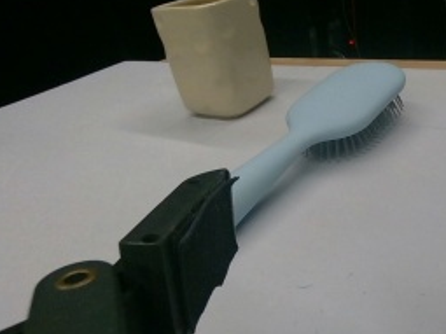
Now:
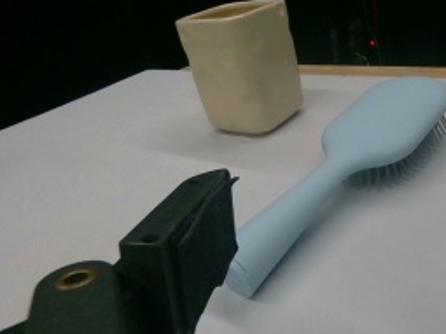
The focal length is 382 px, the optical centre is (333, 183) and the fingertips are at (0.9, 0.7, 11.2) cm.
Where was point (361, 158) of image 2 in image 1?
[320, 131]
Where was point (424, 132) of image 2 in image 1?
[378, 109]
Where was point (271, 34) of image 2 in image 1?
[242, 22]
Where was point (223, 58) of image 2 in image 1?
[196, 44]
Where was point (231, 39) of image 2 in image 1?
[204, 26]
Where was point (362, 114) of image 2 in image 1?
[323, 94]
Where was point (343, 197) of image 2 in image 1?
[304, 168]
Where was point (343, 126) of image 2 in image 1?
[306, 104]
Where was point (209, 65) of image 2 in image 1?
[182, 50]
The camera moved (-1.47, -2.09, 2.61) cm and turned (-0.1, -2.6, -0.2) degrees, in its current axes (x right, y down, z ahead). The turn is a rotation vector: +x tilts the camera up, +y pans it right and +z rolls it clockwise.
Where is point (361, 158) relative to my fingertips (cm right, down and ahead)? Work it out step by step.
Match in image 1: (320, 131)
Lens distortion: small
Corrected for the turn = (320, 131) rotated by (0.1, 2.6, 0.2) degrees = (338, 130)
Parallax in y = 130 - 158 = -28 px
Pixels from centre = 130 - 183 = -53 px
Depth = (focal length * move down - pixels from centre * move ahead) / parallax = (382 * (-2.09) - (-53) * 2.61) / (-28) = (-798.38 - (-138.33)) / (-28) = -660.05 / (-28) = 23.6 cm
Right of the camera = (x - centre x) * depth / focal length = (361 - 333) * 23.6 / 382 = 1.7 cm
Down from the camera = (y - centre y) * depth / focal length = (158 - 183) * 23.6 / 382 = -1.5 cm
From the fingertips = (right, down, depth) - fingertips = (1.7, -1.5, 23.6) - (0.9, 0.7, 11.2) = (0.8, -2.2, 12.4) cm
Between the fingers? no
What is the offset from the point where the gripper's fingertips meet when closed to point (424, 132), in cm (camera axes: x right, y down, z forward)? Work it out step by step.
Match in image 1: (378, 109)
Lens distortion: small
Corrected for the turn = (378, 109) rotated by (0.1, 2.6, 0.2) degrees = (396, 108)
Parallax in x = 396 - 424 = -28 px
Pixels from centre = 396 - 333 = 63 px
Depth = (focal length * move right - pixels from centre * move ahead) / parallax = (382 * (-1.47) - 63 * 2.61) / (-28) = (-561.54 - 164.43) / (-28) = -725.97 / (-28) = 25.9 cm
Right of the camera = (x - centre x) * depth / focal length = (424 - 333) * 25.9 / 382 = 6.2 cm
Down from the camera = (y - centre y) * depth / focal length = (132 - 183) * 25.9 / 382 = -3.5 cm
From the fingertips = (right, down, depth) - fingertips = (6.2, -3.5, 25.9) - (0.9, 0.7, 11.2) = (5.3, -4.2, 14.7) cm
Between the fingers? no
